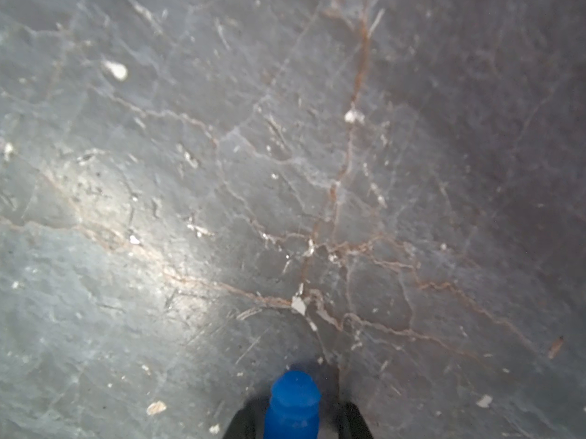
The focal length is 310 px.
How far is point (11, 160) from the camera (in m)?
0.08
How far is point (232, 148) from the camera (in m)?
0.08
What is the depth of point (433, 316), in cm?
9.0
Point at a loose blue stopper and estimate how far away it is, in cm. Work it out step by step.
Position in the image: (290, 429)
Edges: (264, 418), (319, 423)
Span in the image = √((319 − 264)² + (423 − 418)²) = 55 px
Real span ≈ 1.6 cm
Depth = focal length × real span ÷ span in the image = 310 × 1.6 ÷ 55 = 9.0 cm
